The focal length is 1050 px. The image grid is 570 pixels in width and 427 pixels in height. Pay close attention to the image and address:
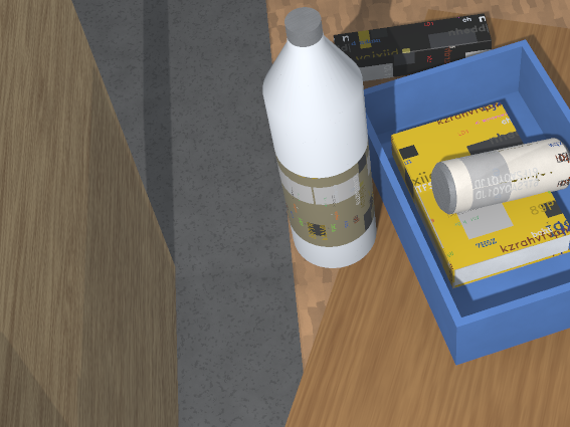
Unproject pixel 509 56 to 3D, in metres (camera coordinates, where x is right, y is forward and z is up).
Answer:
(0.242, 1.128, 0.169)

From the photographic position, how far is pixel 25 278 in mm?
1132

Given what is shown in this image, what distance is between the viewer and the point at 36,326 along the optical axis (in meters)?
1.15

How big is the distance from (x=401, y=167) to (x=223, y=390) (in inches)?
37.42

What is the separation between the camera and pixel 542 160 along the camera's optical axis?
40.66 inches

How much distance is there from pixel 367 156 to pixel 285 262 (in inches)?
44.59

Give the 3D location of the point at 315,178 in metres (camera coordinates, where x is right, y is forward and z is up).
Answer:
(0.027, 0.952, 0.032)

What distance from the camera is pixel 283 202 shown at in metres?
2.18

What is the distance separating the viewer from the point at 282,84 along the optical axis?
88.4 centimetres

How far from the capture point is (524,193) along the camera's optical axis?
3.405 ft

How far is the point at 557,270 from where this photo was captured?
1.04 m

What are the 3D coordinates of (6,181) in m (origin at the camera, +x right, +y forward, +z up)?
(-0.296, 1.111, 0.034)

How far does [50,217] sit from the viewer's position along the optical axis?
4.141 feet

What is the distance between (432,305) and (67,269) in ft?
1.66

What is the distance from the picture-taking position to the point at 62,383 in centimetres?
121.9

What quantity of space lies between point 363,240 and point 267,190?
1.16 metres

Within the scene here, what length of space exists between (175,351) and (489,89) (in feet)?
3.34
